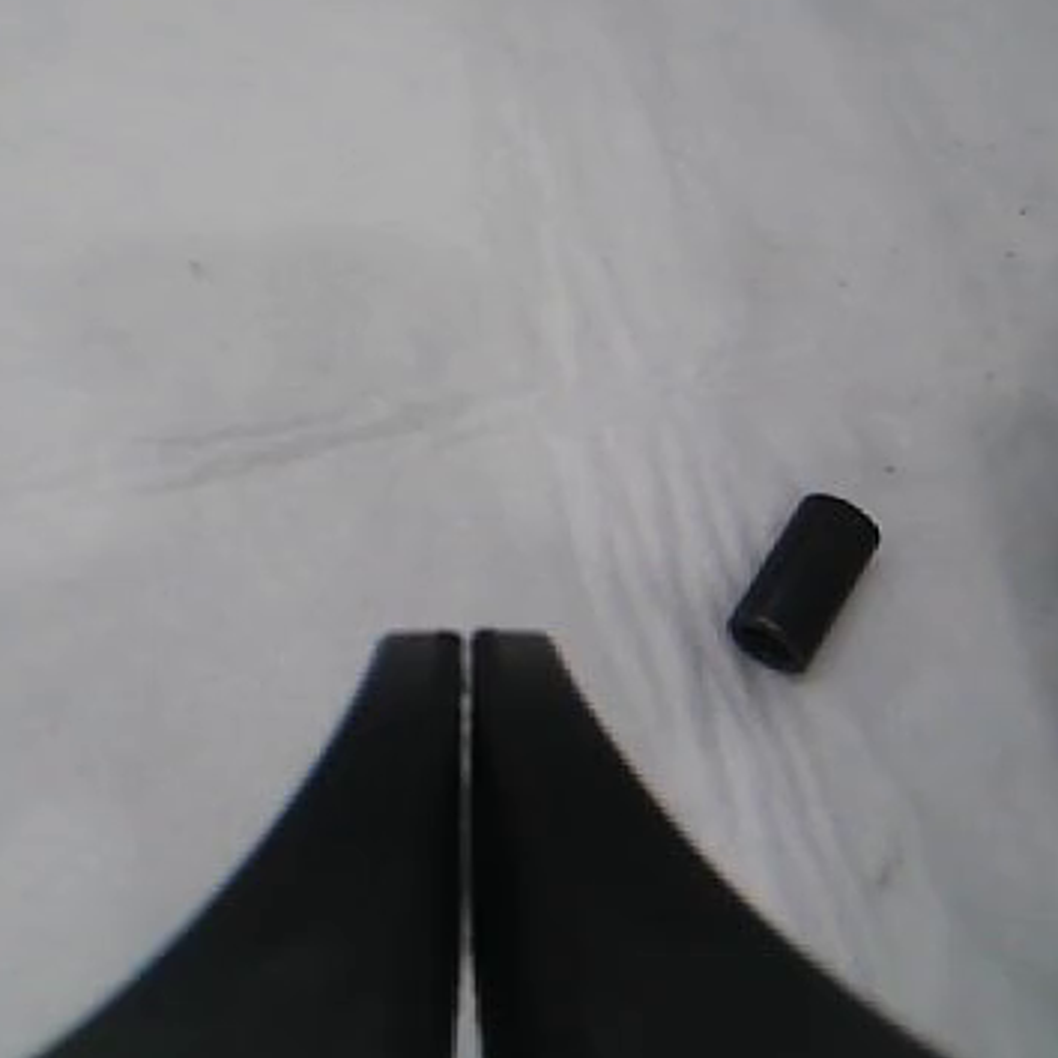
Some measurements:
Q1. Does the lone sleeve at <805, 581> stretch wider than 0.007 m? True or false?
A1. true

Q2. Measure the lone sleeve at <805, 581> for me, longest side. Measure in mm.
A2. 36 mm

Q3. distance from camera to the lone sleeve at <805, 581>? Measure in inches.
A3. 11.5 in

